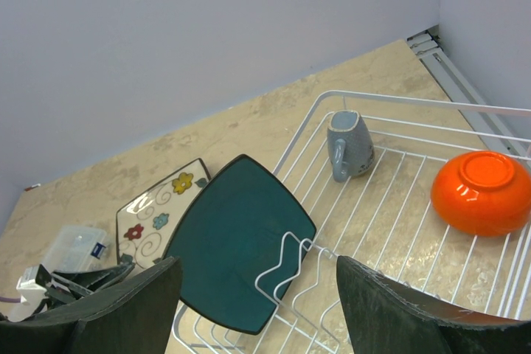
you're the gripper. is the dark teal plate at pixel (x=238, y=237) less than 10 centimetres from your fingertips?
no
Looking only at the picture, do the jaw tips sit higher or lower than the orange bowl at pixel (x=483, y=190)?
lower
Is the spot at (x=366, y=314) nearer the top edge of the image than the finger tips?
no
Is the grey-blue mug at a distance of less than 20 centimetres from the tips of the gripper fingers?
no
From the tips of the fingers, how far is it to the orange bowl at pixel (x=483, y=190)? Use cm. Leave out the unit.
32.3
